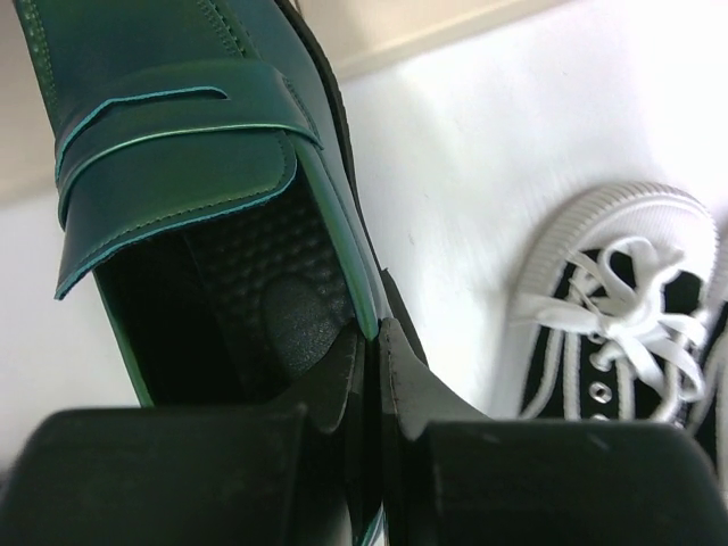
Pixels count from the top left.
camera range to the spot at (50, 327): 11.5 in
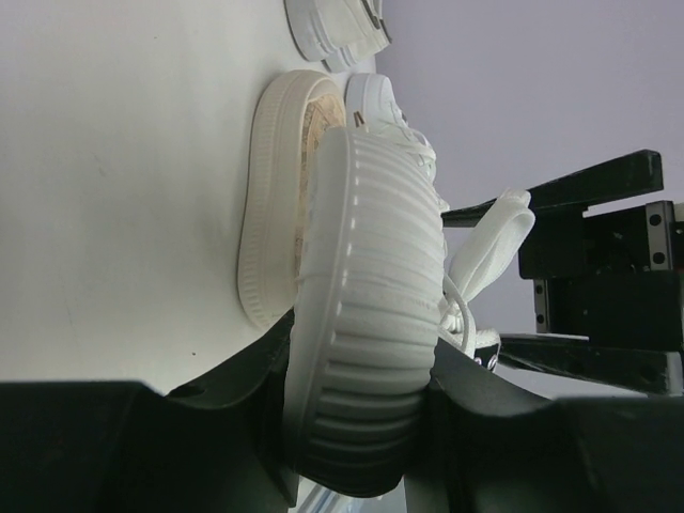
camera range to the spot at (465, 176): 31.4 in
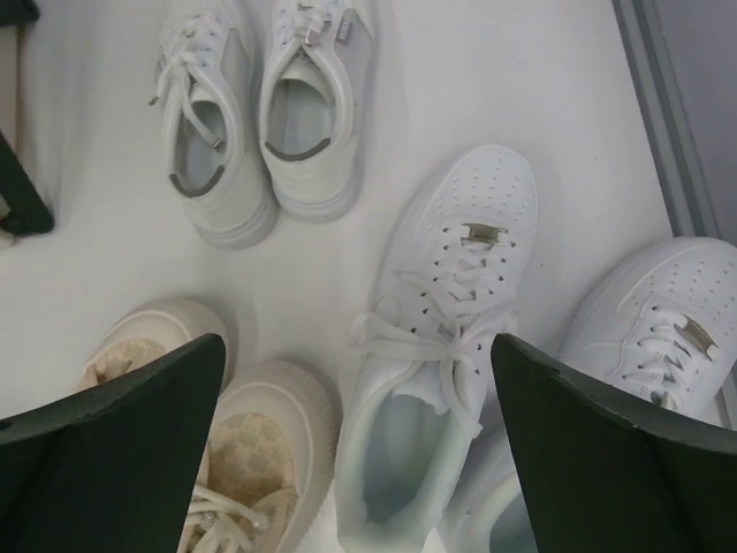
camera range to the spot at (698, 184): 13.9 in
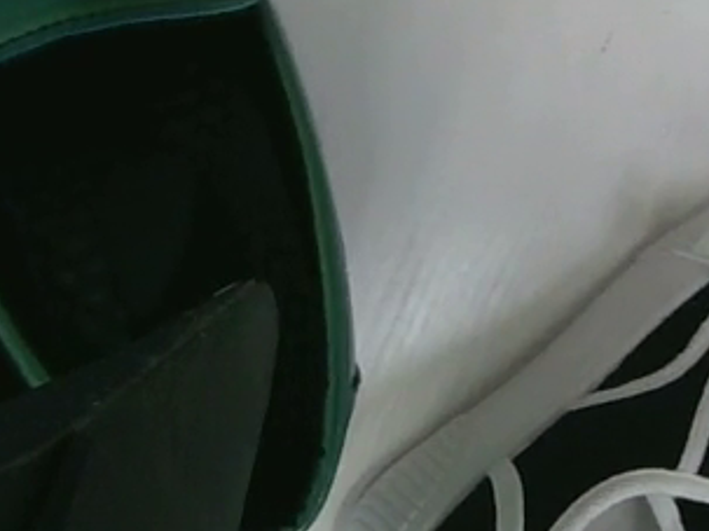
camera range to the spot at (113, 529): 3.8 in
